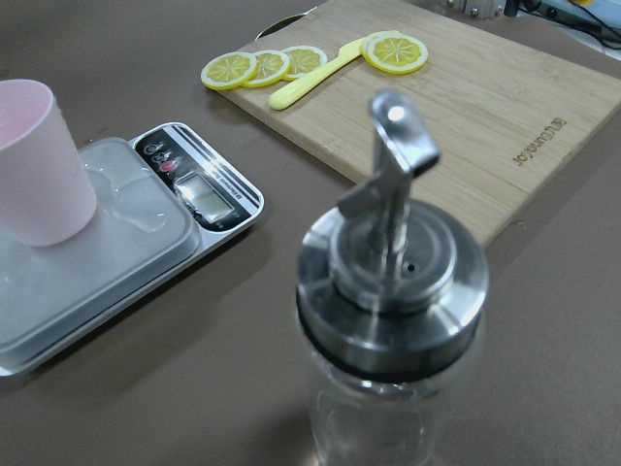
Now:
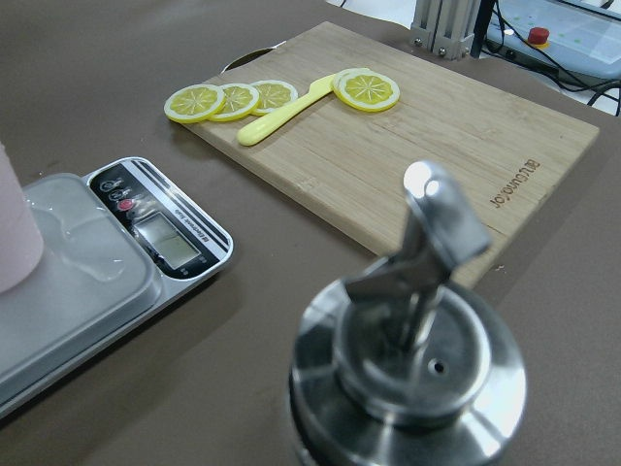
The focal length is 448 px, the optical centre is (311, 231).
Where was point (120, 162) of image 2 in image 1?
[162, 127]
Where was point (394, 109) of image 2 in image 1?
[422, 70]
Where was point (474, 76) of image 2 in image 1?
[506, 35]
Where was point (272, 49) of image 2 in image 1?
[303, 15]
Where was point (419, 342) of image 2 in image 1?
[397, 248]
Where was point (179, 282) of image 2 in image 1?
[215, 234]
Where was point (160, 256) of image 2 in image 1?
[198, 212]
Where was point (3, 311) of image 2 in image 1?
[64, 257]
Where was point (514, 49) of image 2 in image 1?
[555, 7]
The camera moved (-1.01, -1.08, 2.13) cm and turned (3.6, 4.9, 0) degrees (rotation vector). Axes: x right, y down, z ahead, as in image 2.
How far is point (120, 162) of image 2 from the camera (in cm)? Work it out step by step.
Match in image 1: (162, 127)
Lens distortion: small
With the camera's turn undone = (162, 127) rotated by (-3.6, -4.9, 0) degrees = (120, 153)
Disparity in y = 153 - 162 = -9 px, too small to triangulate
Depth ≈ 36.6 cm
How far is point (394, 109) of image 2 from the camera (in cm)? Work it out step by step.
Match in image 1: (422, 70)
Lens distortion: small
With the camera's turn undone = (422, 70) rotated by (-3.6, -4.9, 0) degrees = (380, 104)
Disparity in x = 380 - 394 = -14 px
Pixels from centre = 380 - 311 = 69 px
Depth = (focal length · move right - pixels from centre · move ahead) / disparity = (448 · (-1.01) - 69 · 2.13) / (-14) = (-452.48 - 146.97) / (-14) = -599.45 / (-14) = 42.8 cm
